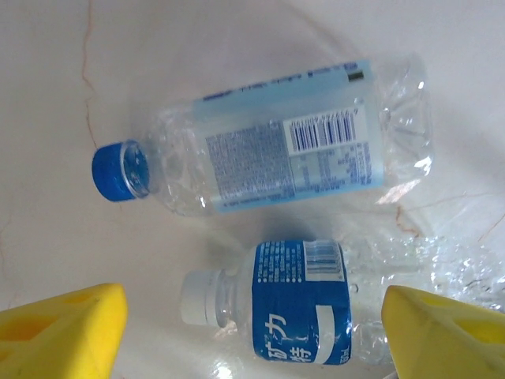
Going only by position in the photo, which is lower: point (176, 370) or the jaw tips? point (176, 370)
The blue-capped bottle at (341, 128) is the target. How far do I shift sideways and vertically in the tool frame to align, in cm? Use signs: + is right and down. [+3.4, -3.8]
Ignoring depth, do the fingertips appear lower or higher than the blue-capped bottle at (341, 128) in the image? lower
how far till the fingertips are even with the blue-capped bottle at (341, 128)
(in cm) 5.3
